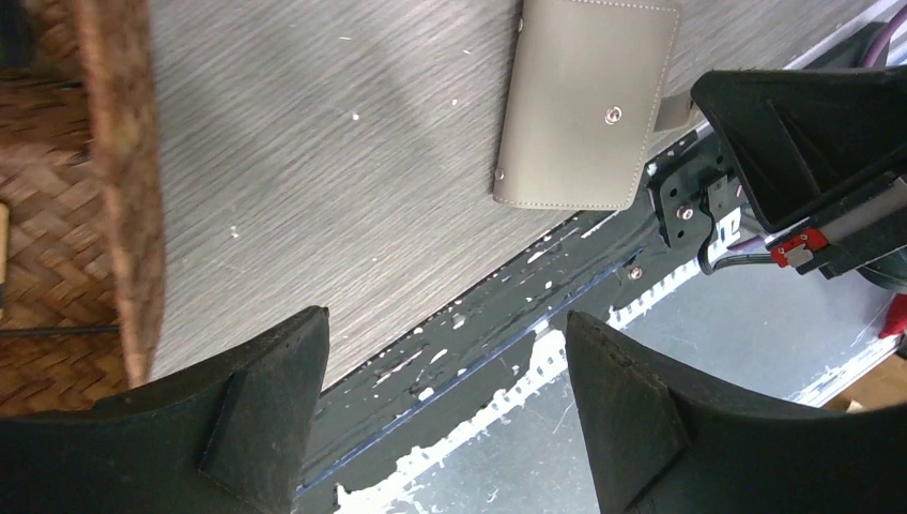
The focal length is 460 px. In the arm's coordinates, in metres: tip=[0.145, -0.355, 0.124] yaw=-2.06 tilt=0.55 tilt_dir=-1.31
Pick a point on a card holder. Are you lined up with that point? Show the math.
Card holder: at (594, 45)
Where the gripper would land: (361, 202)
Error right in the picture ≈ 0.108 m
Error up in the picture ≈ 0.071 m
Picture right, in the arm's axes = (cos(yaw), sin(yaw)) = (cos(-2.06), sin(-2.06)) = (-0.470, -0.883)
Picture up, in the arm's axes = (-sin(yaw), cos(yaw)) = (0.883, -0.470)
Move = error right × picture right + error up × picture up = 0.108 × (-0.470, -0.883) + 0.071 × (0.883, -0.470) = (0.012, -0.129) m
Target = tip + move = (0.145, -0.355) + (0.012, -0.129) = (0.157, -0.484) m
Distance to move = √(0.012² + (-0.129)²) = 0.130 m
Lined up (within 0.02 m)? 0.130 ≥ 0.02, so no
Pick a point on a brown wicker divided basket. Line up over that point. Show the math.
Brown wicker divided basket: at (80, 177)
Where the gripper would land: (361, 202)
Error right in the picture ≈ -0.110 m
Error up in the picture ≈ 0.030 m
Picture right, in the arm's axes = (cos(yaw), sin(yaw)) = (cos(-2.06), sin(-2.06)) = (-0.470, -0.883)
Picture up, in the arm's axes = (-sin(yaw), cos(yaw)) = (0.883, -0.470)
Move = error right × picture right + error up × picture up = -0.110 × (-0.470, -0.883) + 0.030 × (0.883, -0.470) = (0.078, 0.083) m
Target = tip + move = (0.145, -0.355) + (0.078, 0.083) = (0.223, -0.272) m
Distance to move = √(0.078² + 0.083²) = 0.114 m
Already lined up (within 0.02 m)? 0.114 ≥ 0.02, so no
